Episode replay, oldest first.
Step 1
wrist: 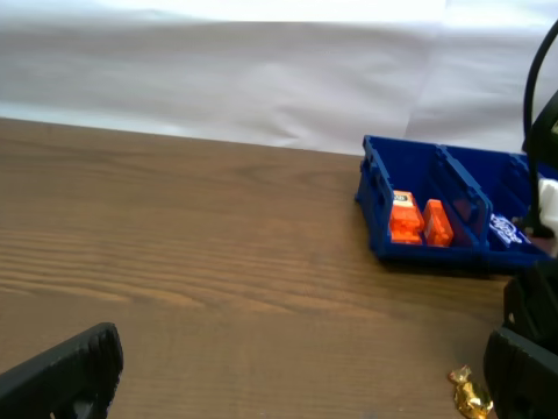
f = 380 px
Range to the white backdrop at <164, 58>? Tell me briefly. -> Looks like 57.4 centimeters.
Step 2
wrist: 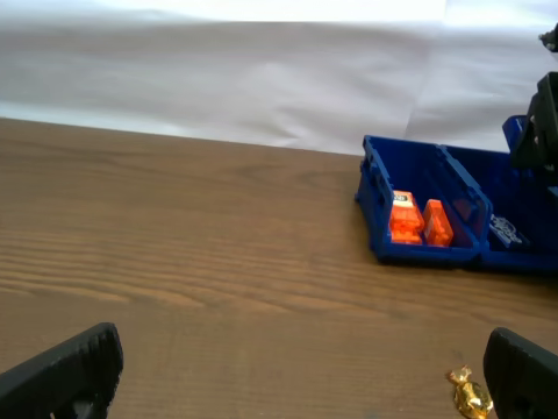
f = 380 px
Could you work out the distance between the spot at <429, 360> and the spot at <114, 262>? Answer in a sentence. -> It's about 29.3 centimeters.
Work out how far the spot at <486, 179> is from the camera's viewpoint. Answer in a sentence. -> It's roughly 49.2 centimeters from the lens.
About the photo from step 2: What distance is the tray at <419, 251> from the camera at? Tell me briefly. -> Looks like 37.8 centimeters.
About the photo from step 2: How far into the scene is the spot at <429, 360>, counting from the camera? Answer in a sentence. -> I'd say 29.7 centimeters.
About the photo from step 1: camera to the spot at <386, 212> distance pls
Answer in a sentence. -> I'd say 38.6 centimeters.
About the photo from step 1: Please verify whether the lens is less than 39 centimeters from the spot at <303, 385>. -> yes
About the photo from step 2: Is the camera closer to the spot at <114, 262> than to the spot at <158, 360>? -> no
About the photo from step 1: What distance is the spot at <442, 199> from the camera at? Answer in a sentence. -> It's 44.6 centimeters away.
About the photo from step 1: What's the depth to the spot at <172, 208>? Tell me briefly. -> Roughly 44.9 centimeters from the viewpoint.
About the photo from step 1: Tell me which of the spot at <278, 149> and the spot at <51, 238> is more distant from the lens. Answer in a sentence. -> The more distant is the spot at <278, 149>.
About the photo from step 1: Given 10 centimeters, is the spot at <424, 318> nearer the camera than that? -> no
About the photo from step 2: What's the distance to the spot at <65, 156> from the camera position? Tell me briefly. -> Somewhere near 53.2 centimeters.
